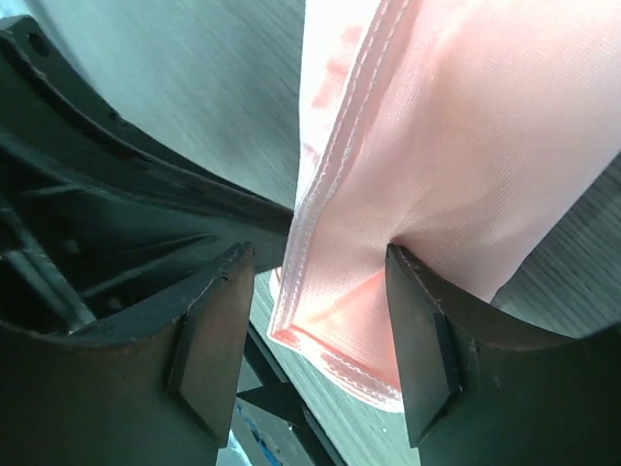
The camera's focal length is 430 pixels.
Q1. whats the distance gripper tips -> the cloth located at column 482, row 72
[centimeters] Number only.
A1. 7.8

